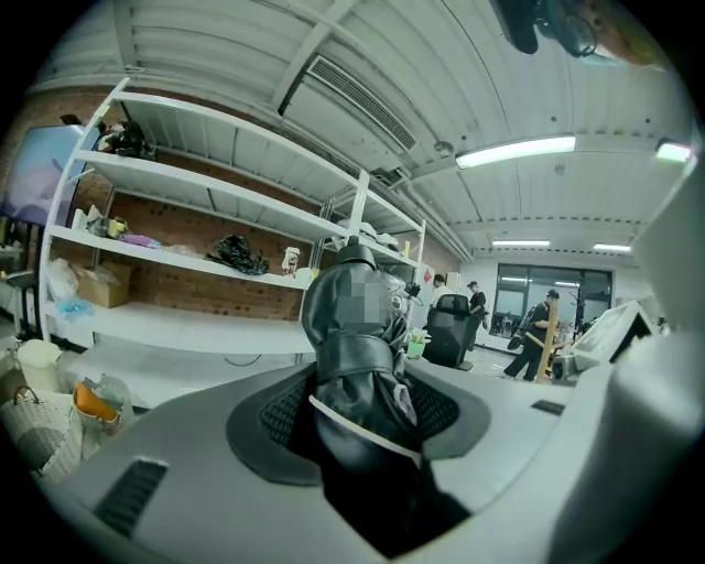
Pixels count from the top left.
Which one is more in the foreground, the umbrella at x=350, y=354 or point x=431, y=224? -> umbrella at x=350, y=354
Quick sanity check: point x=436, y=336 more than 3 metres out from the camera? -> No.
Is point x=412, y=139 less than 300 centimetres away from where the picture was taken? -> Yes.
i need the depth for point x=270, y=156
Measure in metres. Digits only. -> 0.968
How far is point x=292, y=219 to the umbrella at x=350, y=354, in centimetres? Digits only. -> 119.1
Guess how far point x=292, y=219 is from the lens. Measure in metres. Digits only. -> 1.086
